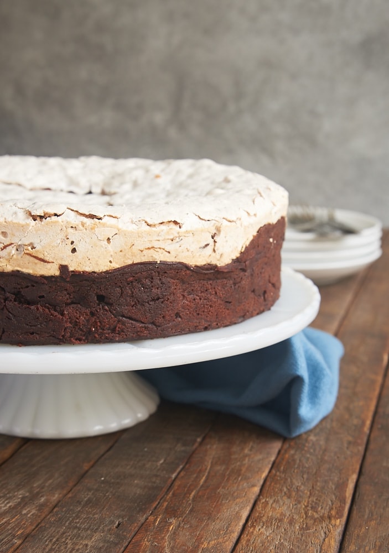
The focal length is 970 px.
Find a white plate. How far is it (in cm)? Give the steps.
Pixel: (330, 254)
Endpoints: (283, 258), (379, 248)
Size in the image = √((379 − 283)² + (258 − 248)²) = 97 px
Actual size ≈ 6.8 cm
Depth = focal length × actual size ÷ size in the image = 970 × 6.8 ÷ 97 = 68.0 cm
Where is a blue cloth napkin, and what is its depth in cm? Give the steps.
Pixel: (263, 382)
Endpoints: (143, 377), (337, 379)
Size in the image = √((337 − 143)² + (379 − 377)²) = 194 px
Actual size ≈ 10.4 cm
Depth = focal length × actual size ÷ size in the image = 970 × 10.4 ÷ 194 = 52.0 cm
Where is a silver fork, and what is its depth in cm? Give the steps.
Pixel: (317, 221)
Endpoints: (288, 214), (358, 231)
Size in the image = √((358 − 288)² + (231 − 214)²) = 72 px
Actual size ≈ 5.4 cm
Depth = focal length × actual size ÷ size in the image = 970 × 5.4 ÷ 72 = 72.8 cm
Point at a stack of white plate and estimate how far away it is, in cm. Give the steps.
Pixel: (332, 245)
Endpoints: (281, 254), (380, 238)
Size in the image = √((380 − 281)² + (254 − 238)²) = 100 px
Actual size ≈ 7.1 cm
Depth = focal length × actual size ÷ size in the image = 970 × 7.1 ÷ 100 = 68.9 cm
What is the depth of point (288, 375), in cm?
50.3
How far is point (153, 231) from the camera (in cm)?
47.2
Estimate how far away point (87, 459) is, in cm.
48.3
